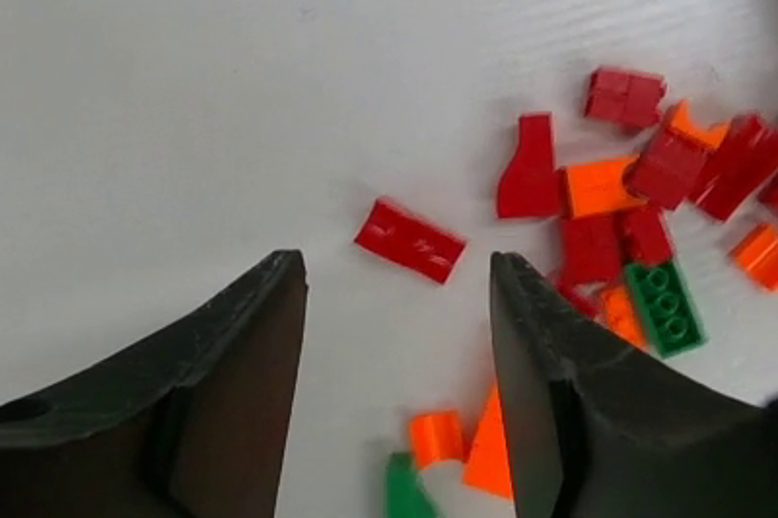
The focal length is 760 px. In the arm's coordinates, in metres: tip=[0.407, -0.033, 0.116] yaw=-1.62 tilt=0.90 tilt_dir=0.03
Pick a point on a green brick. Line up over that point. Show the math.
Green brick: pixel (660, 295)
Going straight down, the gripper lands at: (435, 236)
Gap right in the image ~ 0.071 m
Gap up in the image ~ -0.020 m
Image right, in the arm's axes = (cos(yaw), sin(yaw)) = (cos(-1.62), sin(-1.62)) = (-0.049, -0.999)
Image up, in the arm's axes = (-sin(yaw), cos(yaw)) = (0.999, -0.049)
Move = gap right * image right + gap up * image up = 0.071 * (-0.049, -0.999) + (-0.020) * (0.999, -0.049) = (-0.023, -0.070) m
Target = tip + move = (0.407, -0.033) + (-0.023, -0.070) = (0.384, -0.103) m
Distance to move = sqrt((-0.023)**2 + (-0.070)**2) = 0.074 m
Lined up before the move (within 0.02 m)? 0.074 >= 0.02, so no
